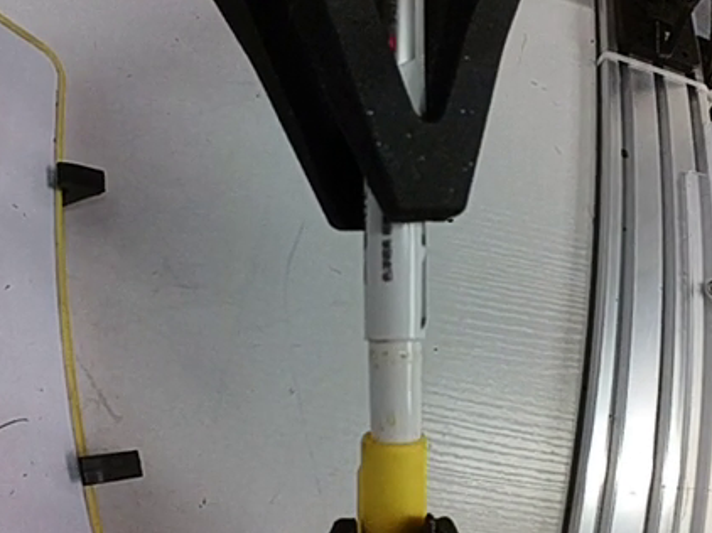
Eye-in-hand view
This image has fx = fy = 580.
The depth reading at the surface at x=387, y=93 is 82 millimetres.
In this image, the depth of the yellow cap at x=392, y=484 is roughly 87 millimetres.
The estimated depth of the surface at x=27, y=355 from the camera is 234 millimetres.
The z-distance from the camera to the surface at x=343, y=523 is 89 millimetres.
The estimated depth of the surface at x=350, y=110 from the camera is 83 millimetres.
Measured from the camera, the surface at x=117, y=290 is 295 millimetres away.
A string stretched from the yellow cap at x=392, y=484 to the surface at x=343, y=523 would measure 11 millimetres.
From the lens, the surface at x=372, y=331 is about 90 millimetres away.
